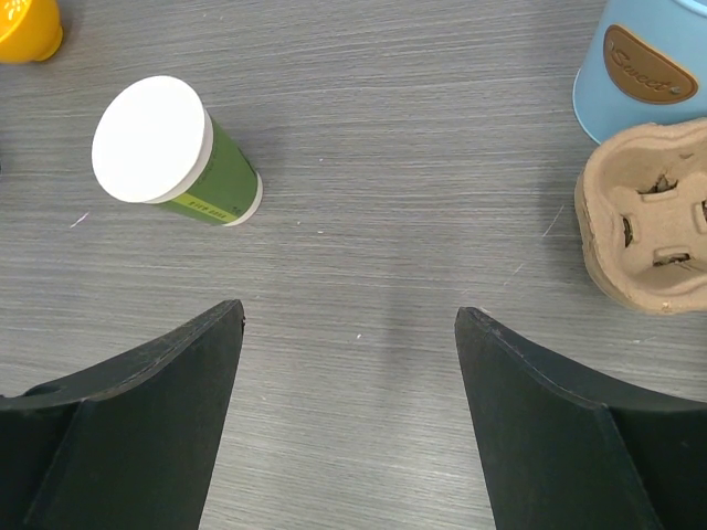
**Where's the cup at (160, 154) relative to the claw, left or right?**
left

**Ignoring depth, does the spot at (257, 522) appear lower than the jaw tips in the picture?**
yes

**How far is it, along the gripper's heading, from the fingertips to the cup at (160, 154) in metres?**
approx. 0.153 meters

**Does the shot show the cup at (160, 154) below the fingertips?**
no

